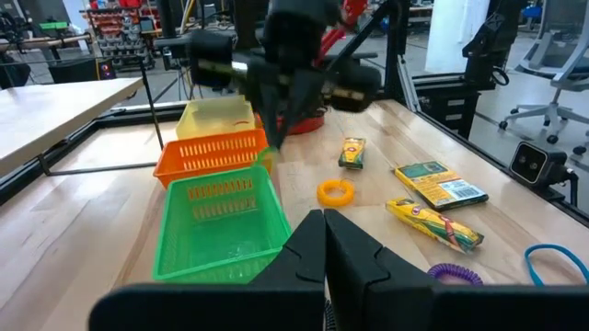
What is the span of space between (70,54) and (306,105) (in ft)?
16.020

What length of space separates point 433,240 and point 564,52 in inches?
111.10

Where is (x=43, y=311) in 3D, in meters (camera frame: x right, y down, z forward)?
(-0.229, 0.129, 0.267)

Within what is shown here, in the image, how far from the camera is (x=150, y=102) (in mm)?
487

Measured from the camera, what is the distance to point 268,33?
281 millimetres

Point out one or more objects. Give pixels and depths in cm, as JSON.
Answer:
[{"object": "orange tray", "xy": [213, 153], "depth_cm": 46.7}]

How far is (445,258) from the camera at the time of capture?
0.291 meters

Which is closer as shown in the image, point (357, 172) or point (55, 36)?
point (357, 172)

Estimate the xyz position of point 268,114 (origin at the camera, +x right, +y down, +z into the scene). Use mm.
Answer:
(-26, -49, 270)

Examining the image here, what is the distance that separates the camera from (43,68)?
11.484 feet

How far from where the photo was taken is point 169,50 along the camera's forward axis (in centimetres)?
107.3

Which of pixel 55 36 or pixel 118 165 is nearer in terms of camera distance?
pixel 118 165

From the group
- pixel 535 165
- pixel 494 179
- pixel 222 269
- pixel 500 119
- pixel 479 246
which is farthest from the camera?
pixel 500 119

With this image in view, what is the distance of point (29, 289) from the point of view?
28.9cm

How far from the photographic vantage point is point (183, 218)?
0.348 metres

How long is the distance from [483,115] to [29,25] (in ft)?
17.216

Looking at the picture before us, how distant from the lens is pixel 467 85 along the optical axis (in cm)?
76.8

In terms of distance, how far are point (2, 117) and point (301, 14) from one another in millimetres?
324
